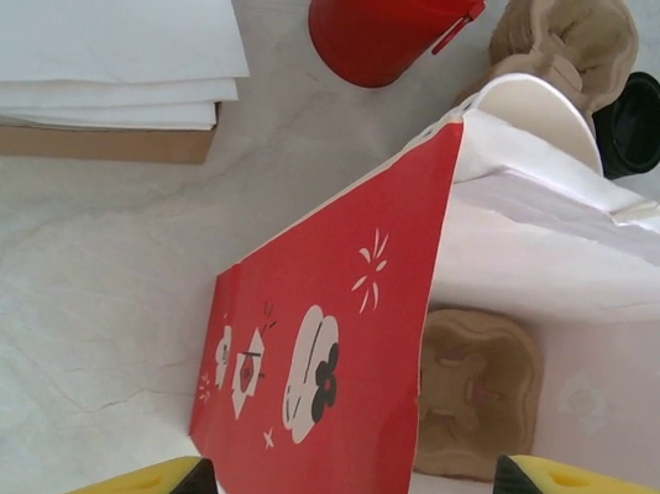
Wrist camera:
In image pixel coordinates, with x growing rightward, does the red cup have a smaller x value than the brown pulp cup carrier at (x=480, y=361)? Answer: Yes.
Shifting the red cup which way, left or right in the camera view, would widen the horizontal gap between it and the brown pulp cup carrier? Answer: Left.
